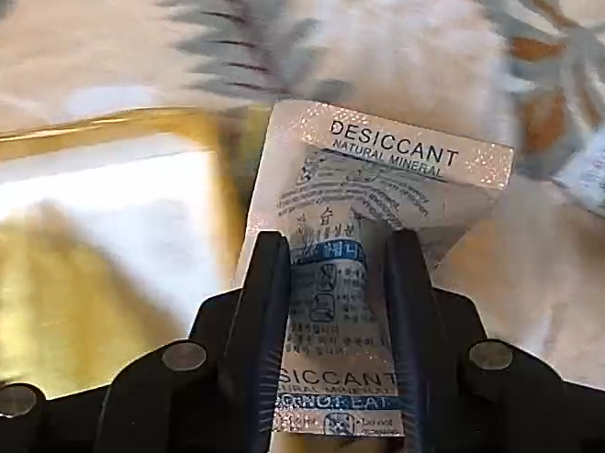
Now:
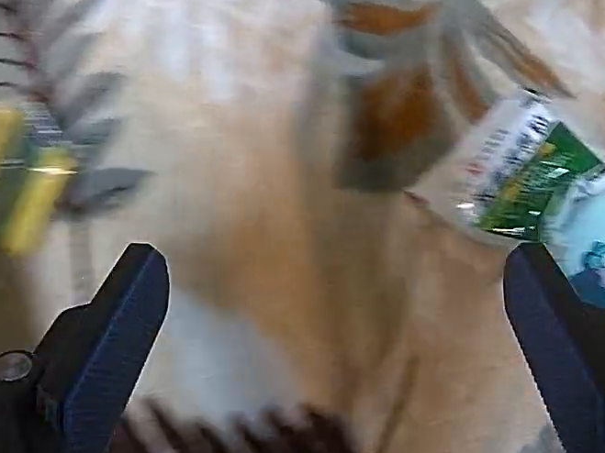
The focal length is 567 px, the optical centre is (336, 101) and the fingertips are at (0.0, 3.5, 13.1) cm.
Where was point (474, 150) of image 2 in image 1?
[597, 151]
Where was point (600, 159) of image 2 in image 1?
out of view
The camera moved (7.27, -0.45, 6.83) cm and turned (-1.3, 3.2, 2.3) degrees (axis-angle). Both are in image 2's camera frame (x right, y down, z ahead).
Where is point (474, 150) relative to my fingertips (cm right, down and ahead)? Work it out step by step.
Match in image 1: (597, 151)
Lens distortion: too large to triangulate
Estimated depth ≈ 23.4 cm
Right of the camera ≈ 5.9 cm
Down from the camera ≈ 2.0 cm
Offset = (right, down, depth) - fingertips = (5.9, 2.0, 23.4) - (0.0, 3.5, 13.1) = (5.9, -1.5, 10.3) cm
Between the fingers? no
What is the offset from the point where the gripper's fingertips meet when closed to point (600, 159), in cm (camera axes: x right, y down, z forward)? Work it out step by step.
Match in image 1: out of view, so can't triangulate
Estimated depth ≈ 22.2 cm
Right of the camera ≈ 11.3 cm
Down from the camera ≈ 2.4 cm
Offset = (right, down, depth) - fingertips = (11.3, 2.4, 22.2) - (0.0, 3.5, 13.1) = (11.3, -1.1, 9.1) cm
Between the fingers? no
